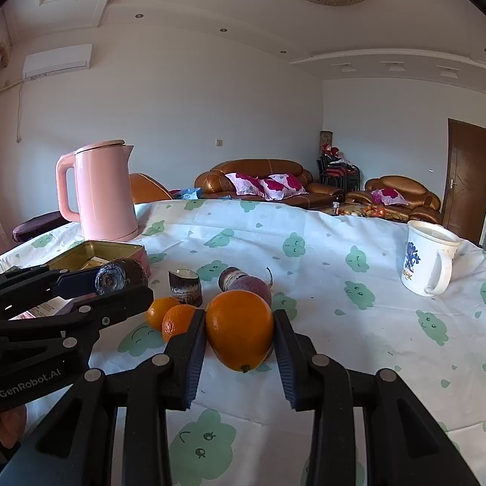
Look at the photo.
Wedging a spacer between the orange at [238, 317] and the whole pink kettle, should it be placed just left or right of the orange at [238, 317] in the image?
Left.

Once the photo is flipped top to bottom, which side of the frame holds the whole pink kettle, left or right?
Left.

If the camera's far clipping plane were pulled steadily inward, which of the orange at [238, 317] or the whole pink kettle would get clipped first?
The whole pink kettle.

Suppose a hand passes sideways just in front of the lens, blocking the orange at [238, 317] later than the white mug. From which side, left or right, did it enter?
Right.

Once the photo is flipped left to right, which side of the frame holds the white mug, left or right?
Left.

